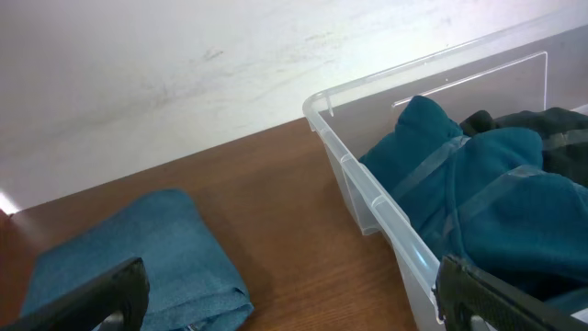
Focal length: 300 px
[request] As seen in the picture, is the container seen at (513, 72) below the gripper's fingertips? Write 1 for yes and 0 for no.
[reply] 0
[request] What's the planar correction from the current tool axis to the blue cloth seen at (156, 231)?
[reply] 15.4cm left, 13.9cm down
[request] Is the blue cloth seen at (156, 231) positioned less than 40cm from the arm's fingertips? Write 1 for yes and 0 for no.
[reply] 1
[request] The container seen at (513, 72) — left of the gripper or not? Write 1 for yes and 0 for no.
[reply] 0
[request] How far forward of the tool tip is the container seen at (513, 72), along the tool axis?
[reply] 27.7cm
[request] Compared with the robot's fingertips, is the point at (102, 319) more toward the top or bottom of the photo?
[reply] bottom
